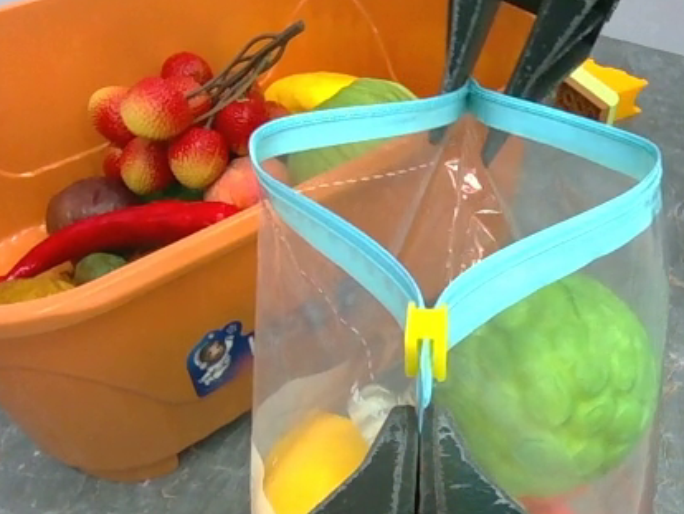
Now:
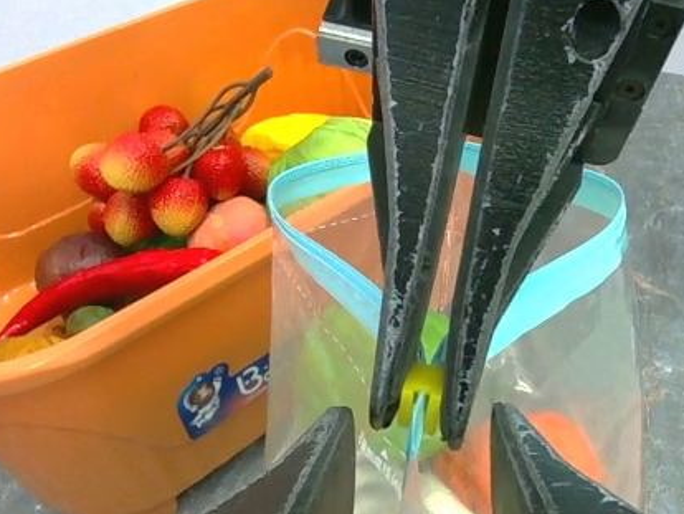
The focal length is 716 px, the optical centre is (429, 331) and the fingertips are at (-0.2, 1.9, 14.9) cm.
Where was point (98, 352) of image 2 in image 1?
[110, 301]
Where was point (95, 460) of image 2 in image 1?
[99, 410]
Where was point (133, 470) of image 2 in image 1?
[137, 423]
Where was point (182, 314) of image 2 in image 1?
[198, 269]
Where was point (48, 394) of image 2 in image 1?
[57, 340]
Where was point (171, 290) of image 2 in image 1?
[188, 243]
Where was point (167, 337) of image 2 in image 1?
[181, 291]
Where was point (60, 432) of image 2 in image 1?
[66, 379]
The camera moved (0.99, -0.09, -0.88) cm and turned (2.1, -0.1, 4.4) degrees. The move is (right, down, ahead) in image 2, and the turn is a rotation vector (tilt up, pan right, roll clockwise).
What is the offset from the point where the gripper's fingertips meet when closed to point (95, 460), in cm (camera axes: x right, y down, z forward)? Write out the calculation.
Match in image 1: (99, 410)
Lens distortion: small
Corrected for the turn = (99, 410) rotated by (-2.1, 0.1, -4.4) degrees = (107, 462)
Disparity in x = 107 - 95 = 12 px
Pixels from centre = 107 - 429 = -322 px
Depth = (focal length * move right - pixels from centre * move ahead) / disparity = (716 * 0.99 - (-322) * (-0.88)) / 12 = (708.84 - 283.36) / 12 = 425.48 / 12 = 35.5 cm
Right of the camera = (x - centre x) * depth / focal length = (95 - 429) * 35.5 / 716 = -16.6 cm
Down from the camera = (y - centre y) * depth / focal length = (460 - 331) * 35.5 / 716 = 6.4 cm
From the fingertips = (right, down, depth) - fingertips = (-16.6, 6.4, 35.5) - (-0.2, 1.9, 14.9) = (-16.4, 4.5, 20.6) cm
Between the fingers? no
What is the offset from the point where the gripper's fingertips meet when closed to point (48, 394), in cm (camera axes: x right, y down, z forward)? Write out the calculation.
Match in image 1: (57, 340)
Lens distortion: small
Corrected for the turn = (57, 340) rotated by (-2.1, 0.1, -4.4) degrees = (61, 395)
Disparity in x = 61 - 48 = 13 px
Pixels from centre = 61 - 429 = -368 px
Depth = (focal length * move right - pixels from centre * move ahead) / disparity = (716 * 0.99 - (-368) * (-0.88)) / 13 = (708.84 - 323.84) / 13 = 385 / 13 = 29.6 cm
Right of the camera = (x - centre x) * depth / focal length = (48 - 429) * 29.6 / 716 = -15.8 cm
Down from the camera = (y - centre y) * depth / focal length = (394 - 331) * 29.6 / 716 = 2.6 cm
From the fingertips = (right, down, depth) - fingertips = (-15.8, 2.6, 29.6) - (-0.2, 1.9, 14.9) = (-15.6, 0.7, 14.7) cm
Between the fingers? no
